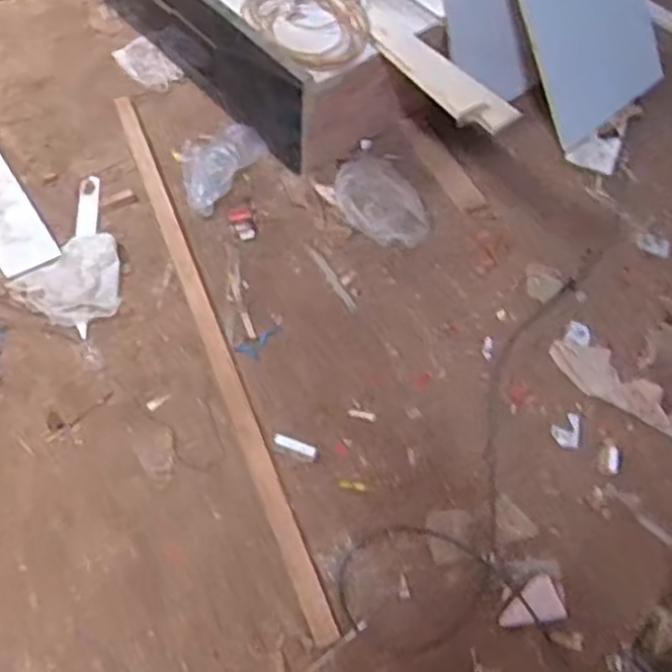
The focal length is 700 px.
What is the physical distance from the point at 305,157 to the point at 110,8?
0.971 m

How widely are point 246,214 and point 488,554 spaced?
114.0cm

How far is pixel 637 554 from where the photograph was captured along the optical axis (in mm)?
1532

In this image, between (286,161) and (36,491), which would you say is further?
(286,161)

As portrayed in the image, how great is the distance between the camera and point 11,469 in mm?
1590

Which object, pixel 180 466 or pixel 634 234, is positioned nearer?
pixel 180 466

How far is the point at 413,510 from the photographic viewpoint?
1572mm

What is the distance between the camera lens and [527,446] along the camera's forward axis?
1.682m

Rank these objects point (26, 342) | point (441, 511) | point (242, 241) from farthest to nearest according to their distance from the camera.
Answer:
1. point (242, 241)
2. point (26, 342)
3. point (441, 511)

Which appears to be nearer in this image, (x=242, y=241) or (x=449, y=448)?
(x=449, y=448)

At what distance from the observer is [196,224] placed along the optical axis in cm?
199.4

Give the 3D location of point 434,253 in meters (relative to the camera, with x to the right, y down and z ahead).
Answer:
(0.279, -0.233, 1.977)

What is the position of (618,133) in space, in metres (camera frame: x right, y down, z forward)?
(0.912, -0.654, 2.253)

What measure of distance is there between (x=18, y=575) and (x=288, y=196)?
121.1 centimetres

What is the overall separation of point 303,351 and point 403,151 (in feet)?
2.521

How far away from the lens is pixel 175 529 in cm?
154.1

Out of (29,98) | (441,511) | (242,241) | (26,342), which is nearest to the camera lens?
(441,511)

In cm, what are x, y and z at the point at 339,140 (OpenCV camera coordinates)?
(1.1, -58.8, 209.7)

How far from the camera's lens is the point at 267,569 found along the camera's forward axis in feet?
4.914

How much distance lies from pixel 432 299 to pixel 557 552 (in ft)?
2.336

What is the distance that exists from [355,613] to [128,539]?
1.690 ft

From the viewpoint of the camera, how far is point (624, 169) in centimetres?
223.1

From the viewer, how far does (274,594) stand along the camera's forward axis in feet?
4.822
